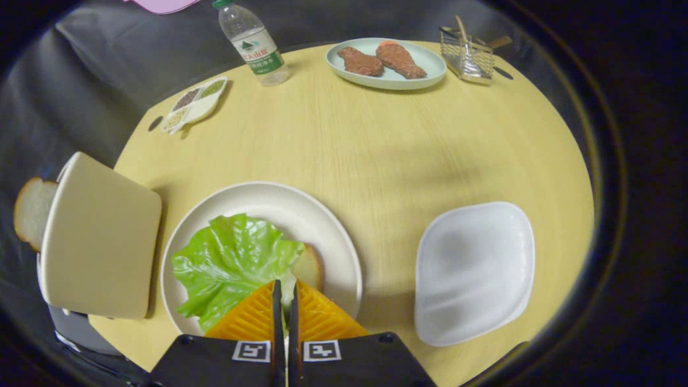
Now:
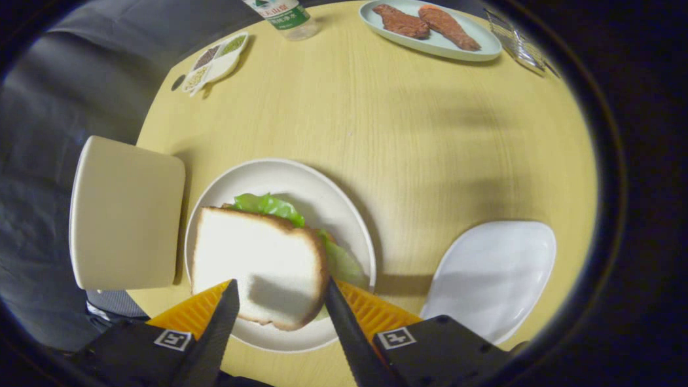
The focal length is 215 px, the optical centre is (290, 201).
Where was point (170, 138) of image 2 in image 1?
[147, 175]
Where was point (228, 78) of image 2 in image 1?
[206, 120]
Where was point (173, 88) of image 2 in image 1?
[150, 128]
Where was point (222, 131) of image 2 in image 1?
[200, 166]
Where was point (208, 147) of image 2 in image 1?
[185, 183]
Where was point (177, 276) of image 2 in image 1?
[150, 309]
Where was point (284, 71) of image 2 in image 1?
[258, 114]
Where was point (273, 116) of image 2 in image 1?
[248, 152]
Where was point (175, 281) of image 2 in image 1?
[148, 315]
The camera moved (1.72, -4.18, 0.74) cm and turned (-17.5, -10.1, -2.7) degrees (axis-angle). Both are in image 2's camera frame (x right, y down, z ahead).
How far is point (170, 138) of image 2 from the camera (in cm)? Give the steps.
Match in image 1: (147, 175)
Lens distortion: too large to triangulate
Estimated depth ≈ 35.5 cm
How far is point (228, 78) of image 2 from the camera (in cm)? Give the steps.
Match in image 1: (206, 120)
Lens distortion: too large to triangulate
Estimated depth ≈ 30.8 cm
